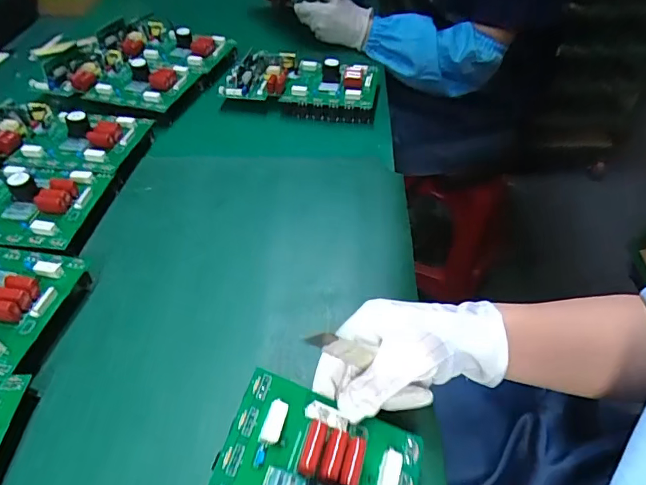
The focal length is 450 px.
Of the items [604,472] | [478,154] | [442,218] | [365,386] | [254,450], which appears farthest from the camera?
[442,218]

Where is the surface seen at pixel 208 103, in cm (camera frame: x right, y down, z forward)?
(-16.8, -20.6, 67.2)

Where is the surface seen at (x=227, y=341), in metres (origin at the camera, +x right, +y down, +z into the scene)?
(-0.086, 0.089, 0.410)

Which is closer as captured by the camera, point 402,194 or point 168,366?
point 168,366

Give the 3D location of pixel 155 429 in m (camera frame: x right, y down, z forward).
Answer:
(-0.136, 0.152, 0.370)

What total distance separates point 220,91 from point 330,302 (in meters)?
0.39

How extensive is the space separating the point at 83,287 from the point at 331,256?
0.25m

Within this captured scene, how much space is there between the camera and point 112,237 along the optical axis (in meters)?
0.49

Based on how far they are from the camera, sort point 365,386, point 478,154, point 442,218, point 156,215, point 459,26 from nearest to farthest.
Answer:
point 365,386
point 156,215
point 459,26
point 478,154
point 442,218

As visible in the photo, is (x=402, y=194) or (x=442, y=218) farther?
(x=442, y=218)

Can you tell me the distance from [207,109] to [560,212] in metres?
1.39

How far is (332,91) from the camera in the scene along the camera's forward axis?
2.166 feet

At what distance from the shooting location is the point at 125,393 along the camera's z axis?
384mm

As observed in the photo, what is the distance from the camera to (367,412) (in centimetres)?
29.9

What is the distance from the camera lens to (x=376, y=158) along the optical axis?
0.61 metres

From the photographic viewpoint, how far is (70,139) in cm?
55.1

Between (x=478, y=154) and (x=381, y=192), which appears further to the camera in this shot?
(x=478, y=154)

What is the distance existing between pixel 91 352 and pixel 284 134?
39.9cm

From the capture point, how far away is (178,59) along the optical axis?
2.398 feet

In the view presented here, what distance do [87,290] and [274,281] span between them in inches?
7.06

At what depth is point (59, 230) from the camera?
0.46 metres

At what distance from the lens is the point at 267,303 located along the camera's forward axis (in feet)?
1.43

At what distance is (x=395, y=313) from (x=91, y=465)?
0.853ft
